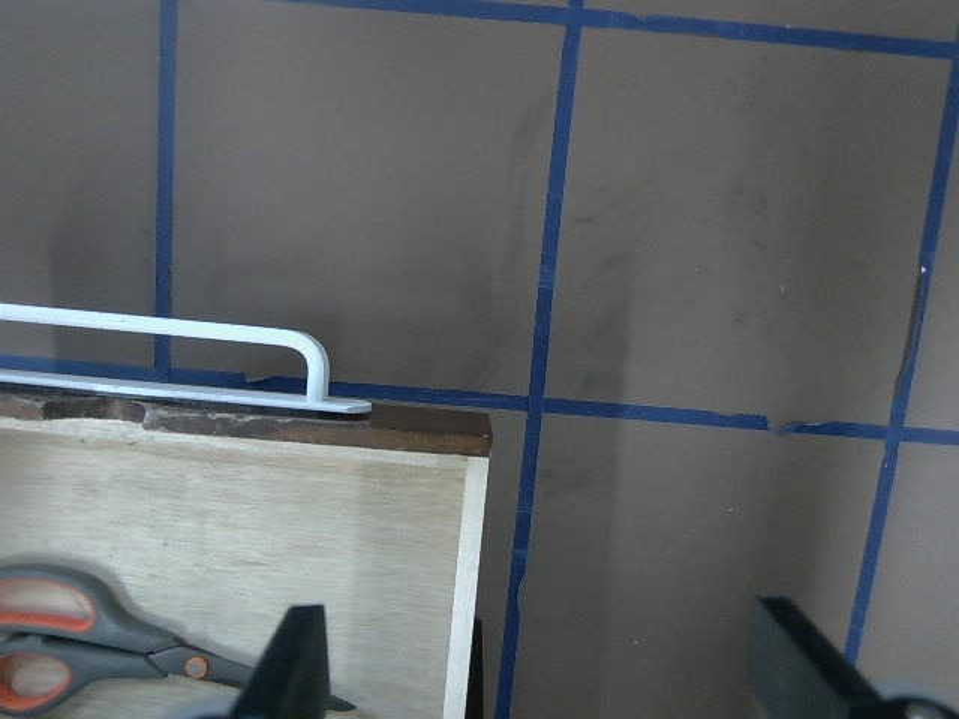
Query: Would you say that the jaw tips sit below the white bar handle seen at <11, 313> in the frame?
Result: Yes.
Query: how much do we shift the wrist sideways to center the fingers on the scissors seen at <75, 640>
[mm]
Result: Left: 216 mm.
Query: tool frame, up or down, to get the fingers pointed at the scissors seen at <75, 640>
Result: Down.
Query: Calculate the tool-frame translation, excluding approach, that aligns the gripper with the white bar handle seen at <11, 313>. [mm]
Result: Left: 221 mm, then up: 65 mm.
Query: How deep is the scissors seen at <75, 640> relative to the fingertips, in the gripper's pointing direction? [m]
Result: 0.178 m.
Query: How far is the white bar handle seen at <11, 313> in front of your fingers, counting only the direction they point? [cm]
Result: 15.3 cm.
